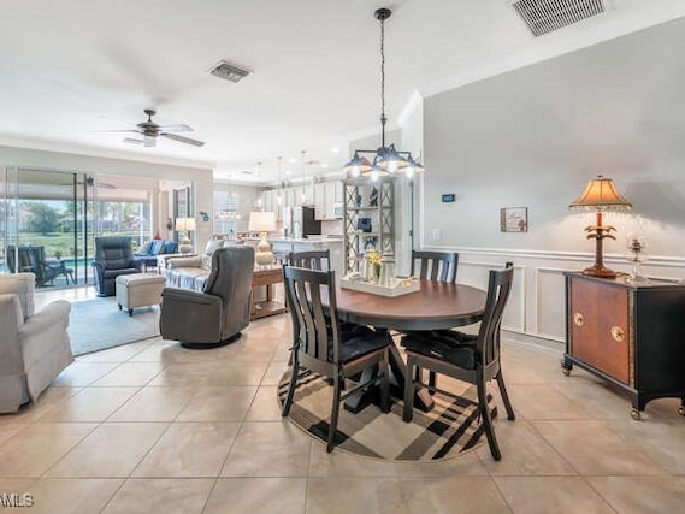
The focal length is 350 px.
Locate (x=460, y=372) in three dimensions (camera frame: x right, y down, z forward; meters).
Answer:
(0.65, 0.64, 1.95)

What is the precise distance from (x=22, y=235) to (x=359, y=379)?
7194 millimetres

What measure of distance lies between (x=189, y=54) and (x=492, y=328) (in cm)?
336

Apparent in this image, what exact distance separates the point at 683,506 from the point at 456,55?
11.3 feet

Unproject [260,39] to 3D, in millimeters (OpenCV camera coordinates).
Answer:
(-681, -1808, 2897)

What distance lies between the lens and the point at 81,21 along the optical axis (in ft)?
8.60

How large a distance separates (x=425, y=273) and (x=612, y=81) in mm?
2151

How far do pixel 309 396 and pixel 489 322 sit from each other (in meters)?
1.36

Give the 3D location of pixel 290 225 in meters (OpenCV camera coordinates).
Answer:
(-1.45, -0.88, 9.77)

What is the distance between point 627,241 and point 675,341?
84 cm

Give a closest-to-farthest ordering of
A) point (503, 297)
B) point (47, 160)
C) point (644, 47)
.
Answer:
point (503, 297), point (644, 47), point (47, 160)

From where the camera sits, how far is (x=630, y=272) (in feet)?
9.38

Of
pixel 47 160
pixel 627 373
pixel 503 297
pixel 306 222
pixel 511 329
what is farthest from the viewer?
pixel 306 222

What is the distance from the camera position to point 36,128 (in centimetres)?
538

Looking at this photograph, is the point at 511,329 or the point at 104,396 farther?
the point at 511,329

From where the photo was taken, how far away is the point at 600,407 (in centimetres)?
238

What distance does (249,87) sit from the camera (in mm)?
3904

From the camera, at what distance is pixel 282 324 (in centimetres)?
429

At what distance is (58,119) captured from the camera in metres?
4.97

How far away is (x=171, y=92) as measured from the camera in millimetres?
4021

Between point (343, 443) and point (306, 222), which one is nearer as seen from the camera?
point (343, 443)

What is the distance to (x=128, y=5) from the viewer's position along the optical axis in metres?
2.44

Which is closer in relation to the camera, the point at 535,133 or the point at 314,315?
the point at 314,315
